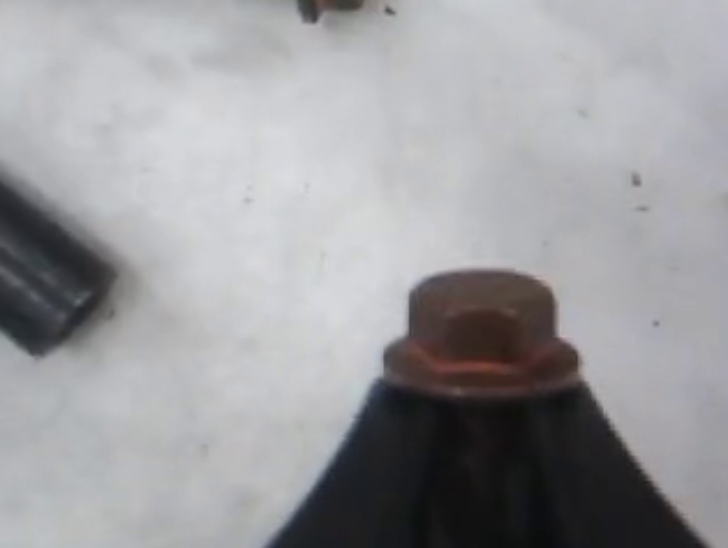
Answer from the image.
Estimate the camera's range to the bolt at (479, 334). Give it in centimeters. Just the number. 10.9
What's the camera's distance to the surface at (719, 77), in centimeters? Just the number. 18.5
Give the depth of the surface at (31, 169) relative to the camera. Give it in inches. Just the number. 7.5
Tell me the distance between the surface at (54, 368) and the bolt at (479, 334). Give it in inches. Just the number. 4.2
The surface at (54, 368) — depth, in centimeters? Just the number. 19.5
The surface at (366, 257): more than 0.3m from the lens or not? No.
